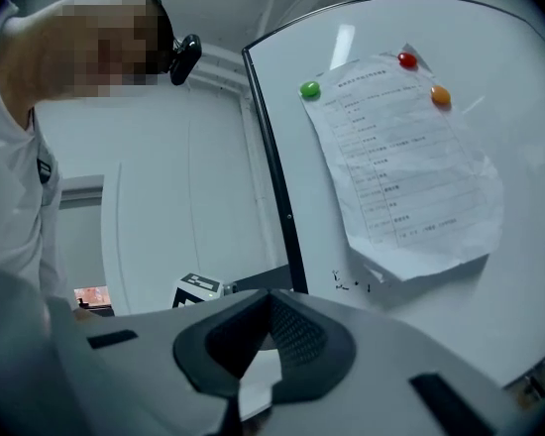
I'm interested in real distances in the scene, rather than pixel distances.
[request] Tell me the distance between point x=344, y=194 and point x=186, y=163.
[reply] Approximately 46 in.
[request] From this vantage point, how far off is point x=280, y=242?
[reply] I'd say 50 in.
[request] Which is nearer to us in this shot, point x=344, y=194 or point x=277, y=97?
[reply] Closer: point x=344, y=194
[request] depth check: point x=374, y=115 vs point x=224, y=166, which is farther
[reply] Point x=224, y=166 is further away.
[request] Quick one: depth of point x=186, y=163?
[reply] 39 in, roughly.
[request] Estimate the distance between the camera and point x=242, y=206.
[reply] It's about 46 in away.
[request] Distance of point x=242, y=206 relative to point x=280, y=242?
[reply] It comes to 17 in.
